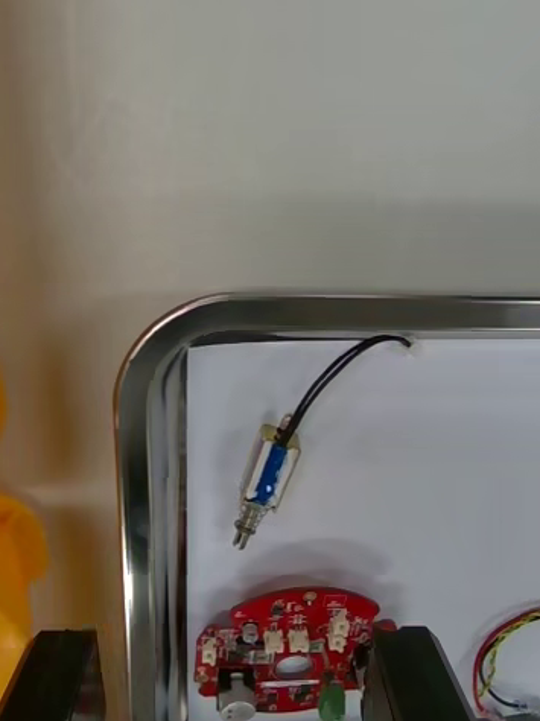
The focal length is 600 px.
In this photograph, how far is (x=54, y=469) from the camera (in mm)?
228

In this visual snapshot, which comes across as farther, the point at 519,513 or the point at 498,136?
the point at 519,513

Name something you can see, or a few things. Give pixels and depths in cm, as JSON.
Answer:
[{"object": "board", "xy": [288, 651], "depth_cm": 26.2}]

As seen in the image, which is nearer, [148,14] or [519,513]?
[148,14]

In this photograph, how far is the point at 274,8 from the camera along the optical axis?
193 millimetres

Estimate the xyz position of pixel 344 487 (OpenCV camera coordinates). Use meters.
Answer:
(0.031, 0.053, 0.253)

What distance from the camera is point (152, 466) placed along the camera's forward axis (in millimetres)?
206

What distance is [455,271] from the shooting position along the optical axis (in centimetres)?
23.3

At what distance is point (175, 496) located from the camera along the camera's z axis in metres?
0.235

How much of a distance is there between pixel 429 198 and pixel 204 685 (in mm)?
231

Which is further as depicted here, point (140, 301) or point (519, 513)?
point (519, 513)

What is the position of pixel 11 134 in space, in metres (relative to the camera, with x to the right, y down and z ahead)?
(-0.084, -0.073, 0.189)

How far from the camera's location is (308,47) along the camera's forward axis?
198 millimetres

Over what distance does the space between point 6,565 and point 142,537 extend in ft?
0.152

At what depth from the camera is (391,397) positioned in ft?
0.798

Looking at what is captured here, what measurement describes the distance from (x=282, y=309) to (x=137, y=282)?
0.180ft

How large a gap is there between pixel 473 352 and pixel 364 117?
0.331ft

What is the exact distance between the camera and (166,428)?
0.719 ft
